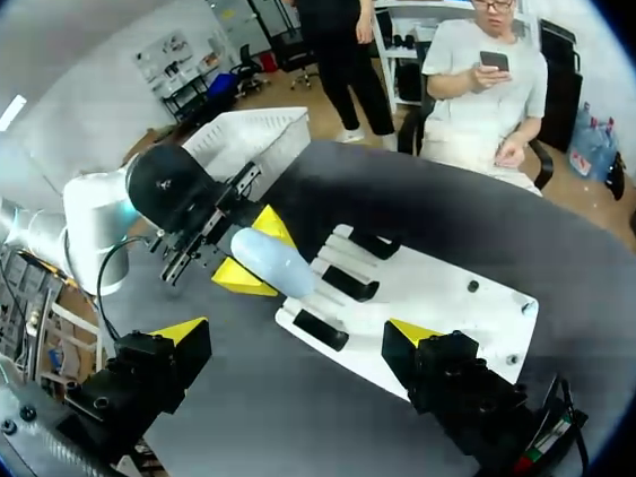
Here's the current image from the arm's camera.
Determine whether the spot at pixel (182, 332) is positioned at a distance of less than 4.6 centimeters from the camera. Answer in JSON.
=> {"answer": false}
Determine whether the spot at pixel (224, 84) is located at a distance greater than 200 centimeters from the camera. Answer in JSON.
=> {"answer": true}
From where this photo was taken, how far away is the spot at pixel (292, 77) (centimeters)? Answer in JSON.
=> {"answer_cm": 315.4}
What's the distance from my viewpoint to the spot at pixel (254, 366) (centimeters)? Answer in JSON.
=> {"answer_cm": 26.0}
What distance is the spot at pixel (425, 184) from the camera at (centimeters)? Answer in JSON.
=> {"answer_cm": 34.0}
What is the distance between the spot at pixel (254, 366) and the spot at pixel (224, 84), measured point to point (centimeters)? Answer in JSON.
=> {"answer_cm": 397.1}
